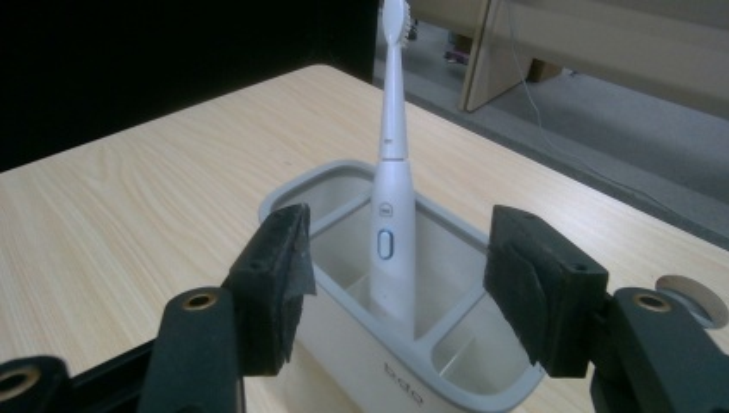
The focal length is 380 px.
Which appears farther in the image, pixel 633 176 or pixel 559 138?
pixel 559 138

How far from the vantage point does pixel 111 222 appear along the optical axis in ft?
1.106

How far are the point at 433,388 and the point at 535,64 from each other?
7.591 ft

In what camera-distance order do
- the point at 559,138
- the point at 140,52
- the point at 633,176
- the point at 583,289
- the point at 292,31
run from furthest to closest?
1. the point at 559,138
2. the point at 633,176
3. the point at 292,31
4. the point at 140,52
5. the point at 583,289

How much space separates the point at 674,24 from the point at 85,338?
1639mm

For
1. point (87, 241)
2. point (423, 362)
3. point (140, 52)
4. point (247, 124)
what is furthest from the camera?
point (140, 52)

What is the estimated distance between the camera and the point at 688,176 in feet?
5.018

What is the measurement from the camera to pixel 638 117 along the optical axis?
1.864 meters

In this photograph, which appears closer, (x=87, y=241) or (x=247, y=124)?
(x=87, y=241)

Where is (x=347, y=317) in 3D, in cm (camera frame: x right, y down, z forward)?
(-0.7, 4.7, 15.7)

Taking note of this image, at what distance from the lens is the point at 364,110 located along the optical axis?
0.492 metres

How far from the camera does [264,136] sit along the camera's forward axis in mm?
444

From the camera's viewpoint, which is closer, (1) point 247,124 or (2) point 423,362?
(2) point 423,362

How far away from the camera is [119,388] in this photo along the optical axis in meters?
0.060

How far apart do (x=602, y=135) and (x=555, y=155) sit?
0.333m

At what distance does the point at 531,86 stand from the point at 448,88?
47.5cm

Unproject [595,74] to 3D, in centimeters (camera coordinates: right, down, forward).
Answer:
(87.8, -50.1, 141.3)

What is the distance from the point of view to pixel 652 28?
1.225 meters

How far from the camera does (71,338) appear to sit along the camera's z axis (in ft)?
0.846

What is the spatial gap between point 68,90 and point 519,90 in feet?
6.538

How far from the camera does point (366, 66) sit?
1.375m

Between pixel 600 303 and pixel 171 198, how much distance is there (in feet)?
1.226

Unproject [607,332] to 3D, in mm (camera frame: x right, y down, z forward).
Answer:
(43, 22, 66)
